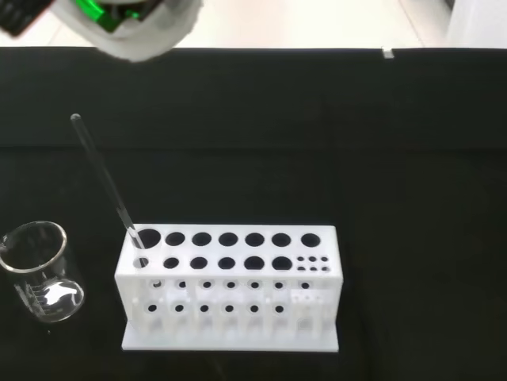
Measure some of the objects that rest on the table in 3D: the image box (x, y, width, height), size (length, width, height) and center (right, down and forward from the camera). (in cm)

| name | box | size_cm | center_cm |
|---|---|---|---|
| white test tube rack | [115, 224, 228, 128] | [22.5, 9.7, 8.8] | [-2.4, 10.5, 52.3] |

